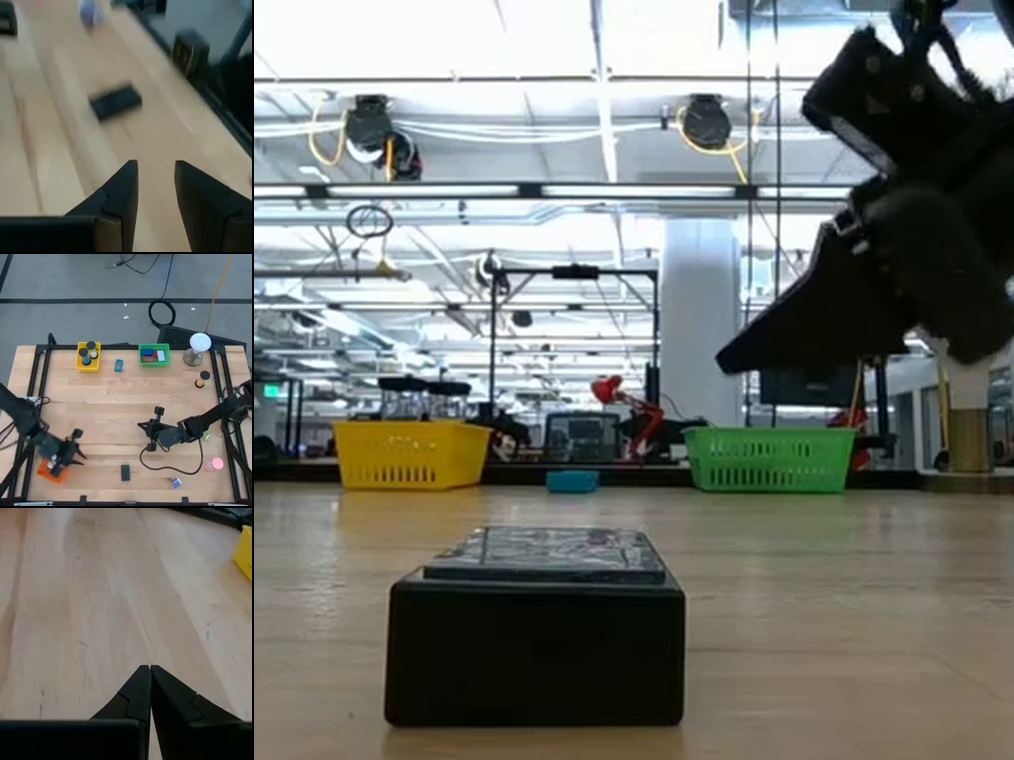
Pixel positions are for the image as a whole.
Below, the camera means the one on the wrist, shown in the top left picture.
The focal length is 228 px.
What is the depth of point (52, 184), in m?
0.237
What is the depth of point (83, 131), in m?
0.275
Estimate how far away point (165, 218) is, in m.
0.217
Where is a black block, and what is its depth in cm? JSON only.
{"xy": [115, 101], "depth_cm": 28.4}
